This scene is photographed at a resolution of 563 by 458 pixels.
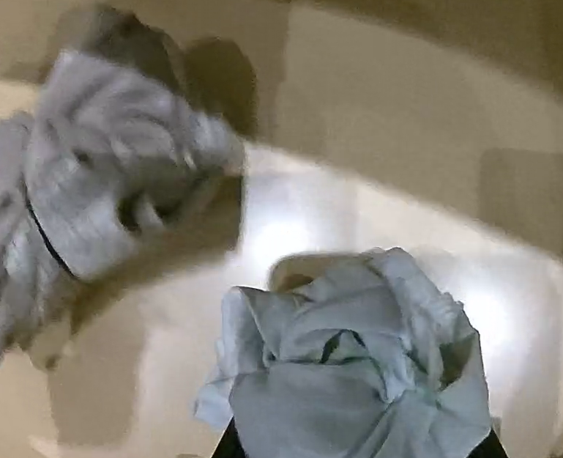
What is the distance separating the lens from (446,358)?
87 mm

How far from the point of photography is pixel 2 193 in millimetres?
90

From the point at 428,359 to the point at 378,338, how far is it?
0.012 metres

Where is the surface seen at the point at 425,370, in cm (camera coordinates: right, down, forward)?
(2.9, 2.8, 8.5)

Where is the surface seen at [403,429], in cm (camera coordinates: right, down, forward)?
(2.3, 3.9, 7.9)

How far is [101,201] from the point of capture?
0.282ft

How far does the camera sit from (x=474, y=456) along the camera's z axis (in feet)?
0.258

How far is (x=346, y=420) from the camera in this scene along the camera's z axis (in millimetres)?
80

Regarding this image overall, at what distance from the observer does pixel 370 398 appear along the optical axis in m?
0.082

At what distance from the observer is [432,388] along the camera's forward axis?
82 mm

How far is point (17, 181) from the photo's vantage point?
0.295 feet

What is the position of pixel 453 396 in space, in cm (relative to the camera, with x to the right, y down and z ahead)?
(3.4, 3.3, 8.0)

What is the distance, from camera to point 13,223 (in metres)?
0.088
